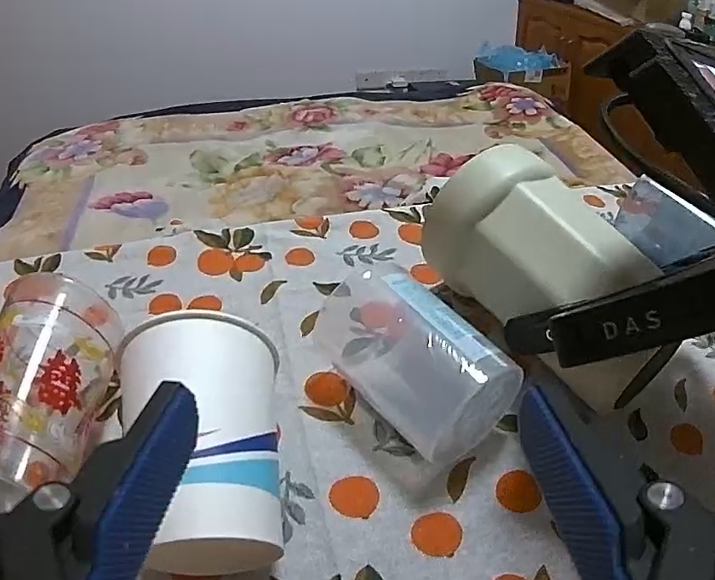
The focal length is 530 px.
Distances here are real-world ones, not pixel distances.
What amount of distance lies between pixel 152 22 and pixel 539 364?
6.496ft

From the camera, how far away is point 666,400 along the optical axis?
0.804ft

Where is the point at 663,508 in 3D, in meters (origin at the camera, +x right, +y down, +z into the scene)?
(0.050, 0.037, 0.070)

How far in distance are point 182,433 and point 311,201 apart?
825 millimetres

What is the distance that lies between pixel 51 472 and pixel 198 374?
2.94 inches

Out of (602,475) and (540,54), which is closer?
(602,475)

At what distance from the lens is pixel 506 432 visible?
0.764 ft

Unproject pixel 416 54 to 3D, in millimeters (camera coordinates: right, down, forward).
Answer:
(256, -1012, 2088)

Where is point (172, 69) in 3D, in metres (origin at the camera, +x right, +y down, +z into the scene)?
(-0.734, -0.859, 1.837)

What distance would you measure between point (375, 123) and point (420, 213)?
907 millimetres

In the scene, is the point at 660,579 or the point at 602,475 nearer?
the point at 660,579

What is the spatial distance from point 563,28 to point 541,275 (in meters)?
2.016

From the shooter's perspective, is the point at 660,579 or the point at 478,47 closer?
the point at 660,579

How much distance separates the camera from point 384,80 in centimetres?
212.6

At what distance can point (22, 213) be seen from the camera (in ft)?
2.705

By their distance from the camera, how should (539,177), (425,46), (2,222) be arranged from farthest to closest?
1. (425,46)
2. (2,222)
3. (539,177)

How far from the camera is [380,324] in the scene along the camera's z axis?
0.215m

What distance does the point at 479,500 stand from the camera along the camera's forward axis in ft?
0.673

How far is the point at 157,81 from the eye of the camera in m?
1.850

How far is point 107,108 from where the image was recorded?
6.064 ft

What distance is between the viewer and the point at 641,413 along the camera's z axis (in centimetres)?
23.9

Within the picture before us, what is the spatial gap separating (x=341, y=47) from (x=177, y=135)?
112.3 cm

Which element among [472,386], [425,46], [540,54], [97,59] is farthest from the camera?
[425,46]
